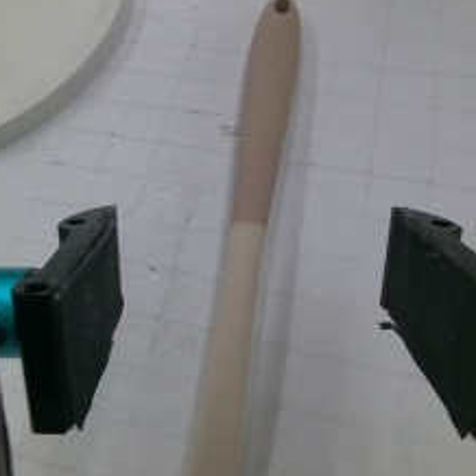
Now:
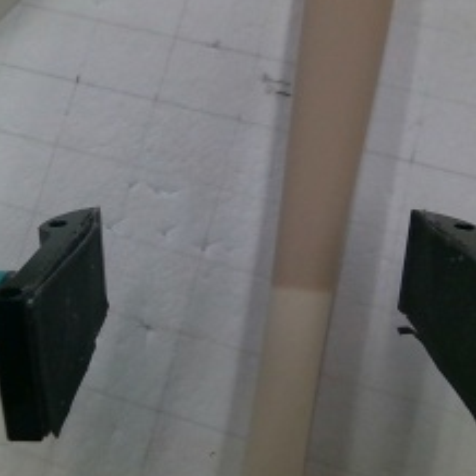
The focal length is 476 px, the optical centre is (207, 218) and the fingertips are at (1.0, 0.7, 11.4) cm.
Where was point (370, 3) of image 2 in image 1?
[280, 81]
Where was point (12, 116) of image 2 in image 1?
[71, 156]
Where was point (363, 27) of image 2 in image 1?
[277, 93]
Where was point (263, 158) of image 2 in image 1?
[224, 169]
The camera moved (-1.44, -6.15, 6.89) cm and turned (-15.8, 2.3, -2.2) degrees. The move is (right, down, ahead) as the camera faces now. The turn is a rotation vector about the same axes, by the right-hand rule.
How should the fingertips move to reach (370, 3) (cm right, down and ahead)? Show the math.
In image 1: (280, 81)
Lens distortion: small
Corrected for the turn = (280, 81) rotated by (15.8, -2.3, 2.2) degrees = (277, -73)
Disparity in x = 277 - 370 = -93 px
Pixels from centre = 277 - 207 = 70 px
Depth = (focal length * move right - pixels from centre * move ahead) / disparity = (476 * (-1.44) - 70 * 6.89) / (-93) = (-685.44 - 482.3) / (-93) = -1167.74 / (-93) = 12.6 cm
Right of the camera = (x - centre x) * depth / focal length = (370 - 207) * 12.6 / 476 = 4.3 cm
Down from the camera = (y - centre y) * depth / focal length = (3 - 218) * 12.6 / 476 = -5.7 cm
Offset = (right, down, depth) - fingertips = (4.3, -5.7, 12.6) - (1.0, 0.7, 11.4) = (3.3, -6.4, 1.2) cm
Between the fingers? no
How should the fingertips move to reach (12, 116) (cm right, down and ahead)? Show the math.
In image 1: (71, 156)
Lens distortion: small
Corrected for the turn = (71, 156) rotated by (15.8, -2.3, 2.2) degrees = (43, 6)
Disparity in y = 6 - 116 = -110 px
Pixels from centre = 6 - 218 = -212 px
Depth = (focal length * move down - pixels from centre * move ahead) / disparity = (476 * (-6.15) - (-212) * 6.89) / (-110) = (-2927.4 - (-1460.68)) / (-110) = -1466.72 / (-110) = 13.3 cm
Right of the camera = (x - centre x) * depth / focal length = (12 - 207) * 13.3 / 476 = -5.4 cm
Down from the camera = (y - centre y) * depth / focal length = (116 - 218) * 13.3 / 476 = -2.9 cm
Offset = (right, down, depth) - fingertips = (-5.4, -2.9, 13.3) - (1.0, 0.7, 11.4) = (-6.4, -3.6, 1.9) cm
Between the fingers? no
